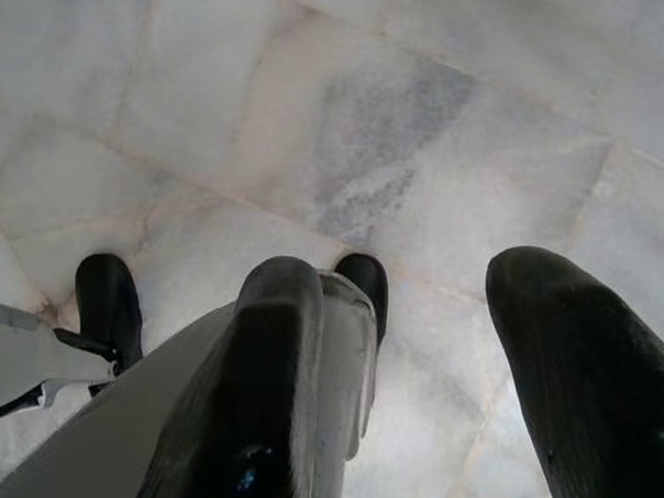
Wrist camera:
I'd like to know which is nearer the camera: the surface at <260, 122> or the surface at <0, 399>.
the surface at <0, 399>
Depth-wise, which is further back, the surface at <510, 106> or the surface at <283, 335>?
the surface at <510, 106>
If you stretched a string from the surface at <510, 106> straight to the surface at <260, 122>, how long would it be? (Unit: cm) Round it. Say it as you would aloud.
thirty centimetres
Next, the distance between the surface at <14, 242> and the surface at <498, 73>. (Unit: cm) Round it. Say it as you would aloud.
sixty-three centimetres
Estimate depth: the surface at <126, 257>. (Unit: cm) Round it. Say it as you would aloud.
sixty-five centimetres
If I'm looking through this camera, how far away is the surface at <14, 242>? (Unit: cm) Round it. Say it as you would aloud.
sixty-five centimetres
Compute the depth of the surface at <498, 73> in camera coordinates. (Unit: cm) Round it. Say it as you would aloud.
sixty-two centimetres
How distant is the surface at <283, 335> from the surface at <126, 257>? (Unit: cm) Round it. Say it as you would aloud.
sixty-three centimetres
